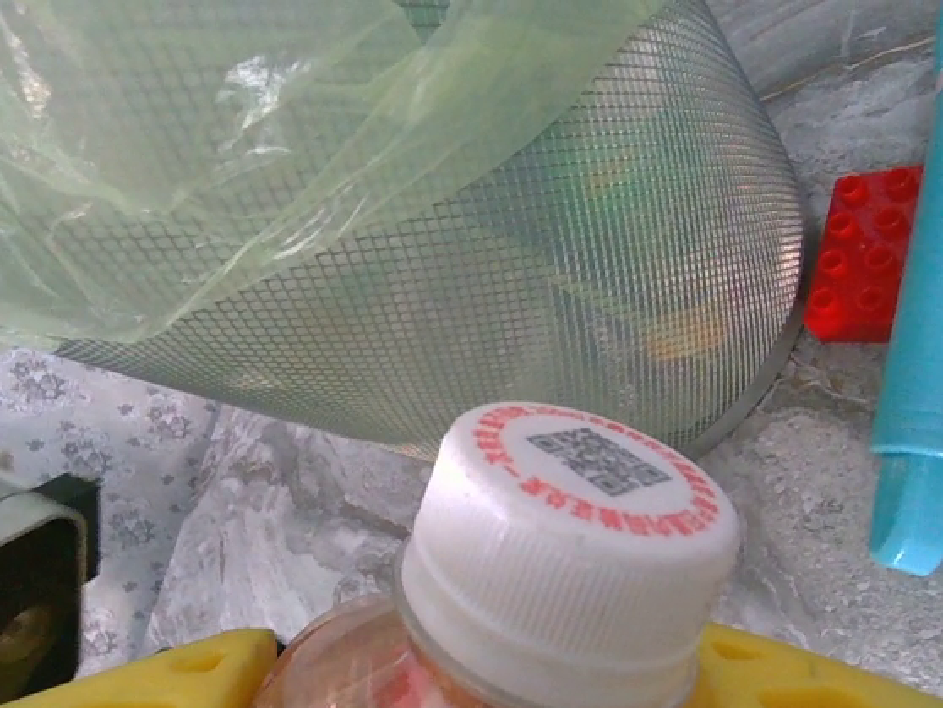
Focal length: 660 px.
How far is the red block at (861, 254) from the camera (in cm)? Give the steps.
Real size ≈ 6.7 cm
Endpoints: (843, 342), (879, 170)
Size in pixels = √((879 - 843)² + (342 - 170)²) = 176 px
Distance = focal length × real size / size in pixels = 660 × 6.7 / 176 = 25.1 cm
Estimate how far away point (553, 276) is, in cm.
18.3
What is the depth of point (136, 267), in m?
0.123
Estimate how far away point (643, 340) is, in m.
0.218
